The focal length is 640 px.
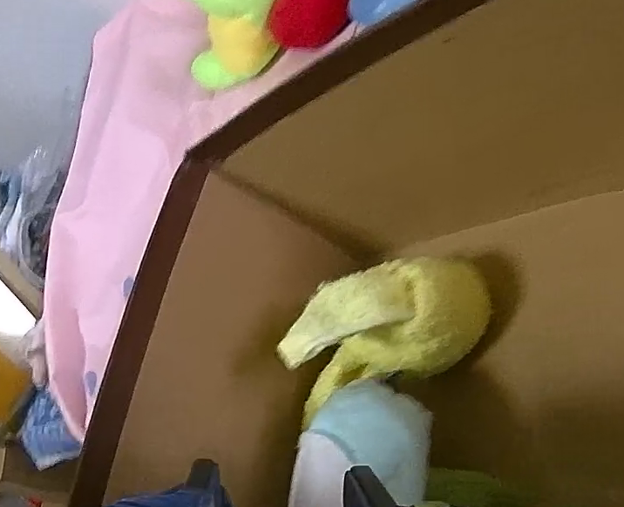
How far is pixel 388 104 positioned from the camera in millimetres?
227

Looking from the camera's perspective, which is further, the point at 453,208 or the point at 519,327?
the point at 453,208

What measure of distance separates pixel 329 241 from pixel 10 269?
560 millimetres

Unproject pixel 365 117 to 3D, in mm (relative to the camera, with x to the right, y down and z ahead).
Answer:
(20, -50, 235)

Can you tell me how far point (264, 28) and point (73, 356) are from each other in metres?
0.365

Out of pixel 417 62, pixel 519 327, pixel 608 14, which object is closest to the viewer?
pixel 608 14

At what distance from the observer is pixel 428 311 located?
22.4 centimetres

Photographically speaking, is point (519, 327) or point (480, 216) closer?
point (519, 327)

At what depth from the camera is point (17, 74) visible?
35.68 inches

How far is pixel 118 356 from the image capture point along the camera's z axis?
24.3cm

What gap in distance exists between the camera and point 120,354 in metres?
0.244

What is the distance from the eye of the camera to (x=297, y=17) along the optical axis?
49.5 cm

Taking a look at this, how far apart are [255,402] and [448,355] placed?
0.089m

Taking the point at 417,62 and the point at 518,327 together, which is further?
the point at 518,327

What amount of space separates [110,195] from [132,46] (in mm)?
181

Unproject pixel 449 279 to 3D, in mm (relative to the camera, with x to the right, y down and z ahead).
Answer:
(50, 9, 235)

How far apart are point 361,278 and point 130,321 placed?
0.304 feet

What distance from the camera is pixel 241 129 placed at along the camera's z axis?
0.849ft

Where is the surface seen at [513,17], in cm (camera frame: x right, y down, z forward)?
(5.9, -7.1, 17.8)

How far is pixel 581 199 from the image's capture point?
0.241 m

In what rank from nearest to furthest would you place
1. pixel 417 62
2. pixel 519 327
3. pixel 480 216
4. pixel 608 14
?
pixel 608 14 → pixel 417 62 → pixel 519 327 → pixel 480 216

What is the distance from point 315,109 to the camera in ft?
0.779

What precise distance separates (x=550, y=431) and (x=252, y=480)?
0.423 feet
